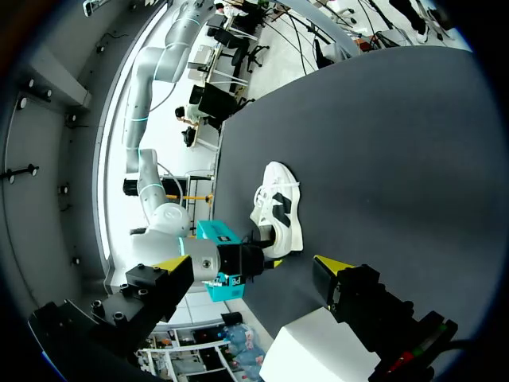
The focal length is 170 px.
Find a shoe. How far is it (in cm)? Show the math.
Location: (278, 195)
Opposite edges: (272, 161), (278, 257)
Apparent size = sqrt((278 - 272)**2 + (257 - 161)**2) = 96 px
Physical size ~ 28.4 cm
Distance = focal length * physical size / apparent size = 170 * 28.4 / 96 = 50.3 cm
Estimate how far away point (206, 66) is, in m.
2.444
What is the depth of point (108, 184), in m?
2.471
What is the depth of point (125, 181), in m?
1.945
